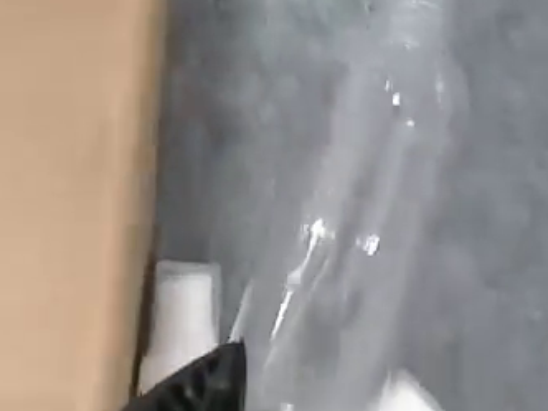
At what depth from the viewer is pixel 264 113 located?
0.21 metres

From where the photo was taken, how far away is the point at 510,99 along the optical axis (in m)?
0.21

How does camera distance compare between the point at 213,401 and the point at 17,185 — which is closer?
the point at 213,401

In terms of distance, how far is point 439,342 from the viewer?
204mm

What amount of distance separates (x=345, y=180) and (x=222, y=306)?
49 millimetres

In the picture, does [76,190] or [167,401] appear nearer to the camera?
[167,401]

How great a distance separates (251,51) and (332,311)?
0.248ft

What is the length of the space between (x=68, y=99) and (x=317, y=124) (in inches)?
2.80

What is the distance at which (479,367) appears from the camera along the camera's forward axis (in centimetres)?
20.4

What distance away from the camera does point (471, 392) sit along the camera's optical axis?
0.20 meters

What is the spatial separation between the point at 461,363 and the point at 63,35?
146 millimetres

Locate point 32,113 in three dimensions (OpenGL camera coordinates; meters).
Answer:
(-0.068, 0.026, -0.218)

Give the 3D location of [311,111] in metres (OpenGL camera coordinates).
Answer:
(0.010, 0.026, -0.209)

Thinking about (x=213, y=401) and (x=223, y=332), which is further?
(x=223, y=332)

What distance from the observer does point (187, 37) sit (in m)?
0.21

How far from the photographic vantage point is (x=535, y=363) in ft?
0.67

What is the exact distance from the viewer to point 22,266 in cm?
21.2
